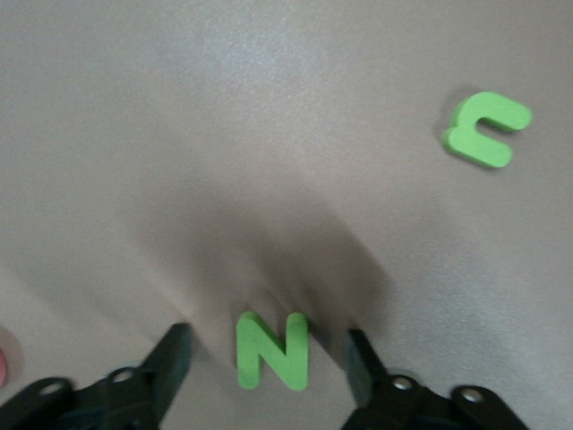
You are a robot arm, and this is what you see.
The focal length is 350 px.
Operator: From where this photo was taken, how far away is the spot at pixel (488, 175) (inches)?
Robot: It's about 5.3 inches away.
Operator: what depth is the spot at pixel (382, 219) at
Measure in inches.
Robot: Somewhere near 5.5 inches.
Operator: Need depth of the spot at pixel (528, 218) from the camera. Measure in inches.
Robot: Close to 5.4 inches.
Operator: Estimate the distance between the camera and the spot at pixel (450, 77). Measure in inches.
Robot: About 5.1 inches.
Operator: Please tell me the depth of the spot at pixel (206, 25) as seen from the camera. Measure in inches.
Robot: Roughly 5.2 inches.
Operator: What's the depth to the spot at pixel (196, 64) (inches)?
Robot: Around 5.3 inches.
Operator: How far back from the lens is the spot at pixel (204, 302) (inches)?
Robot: About 5.9 inches.
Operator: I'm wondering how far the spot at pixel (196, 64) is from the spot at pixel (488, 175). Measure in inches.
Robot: roughly 4.8 inches
